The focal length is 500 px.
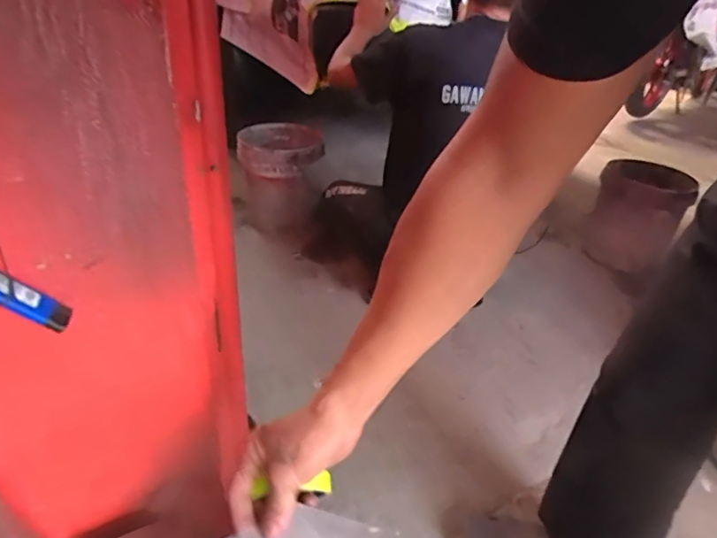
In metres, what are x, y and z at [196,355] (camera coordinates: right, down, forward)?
(-0.160, 0.086, 0.506)

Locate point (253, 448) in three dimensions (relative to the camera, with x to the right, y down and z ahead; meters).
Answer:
(-0.093, 0.159, 0.451)

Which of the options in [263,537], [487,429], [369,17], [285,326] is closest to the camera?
[263,537]

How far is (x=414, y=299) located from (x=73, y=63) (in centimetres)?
28.6

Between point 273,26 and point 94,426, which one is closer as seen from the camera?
point 94,426

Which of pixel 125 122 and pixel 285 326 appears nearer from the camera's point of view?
pixel 125 122

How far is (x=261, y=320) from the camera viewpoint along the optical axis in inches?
55.38

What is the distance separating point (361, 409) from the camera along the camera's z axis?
1.426 feet

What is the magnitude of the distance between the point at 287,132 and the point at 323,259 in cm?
47.0

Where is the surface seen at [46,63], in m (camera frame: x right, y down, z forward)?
(-0.193, -0.127, 0.321)

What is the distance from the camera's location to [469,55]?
1.048 metres

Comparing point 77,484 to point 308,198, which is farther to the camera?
point 308,198

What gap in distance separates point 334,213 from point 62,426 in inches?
51.29

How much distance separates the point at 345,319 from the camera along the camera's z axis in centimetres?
153.9

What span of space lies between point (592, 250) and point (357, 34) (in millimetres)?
933

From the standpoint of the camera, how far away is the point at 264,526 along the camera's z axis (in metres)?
0.444

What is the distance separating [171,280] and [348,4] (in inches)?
47.21

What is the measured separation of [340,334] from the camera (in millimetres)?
1525

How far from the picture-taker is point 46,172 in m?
0.349

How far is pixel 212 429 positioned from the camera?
0.556 m

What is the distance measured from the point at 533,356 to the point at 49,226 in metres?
1.074

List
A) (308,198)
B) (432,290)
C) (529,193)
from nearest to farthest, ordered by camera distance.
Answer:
(529,193) < (432,290) < (308,198)

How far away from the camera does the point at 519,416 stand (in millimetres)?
1131
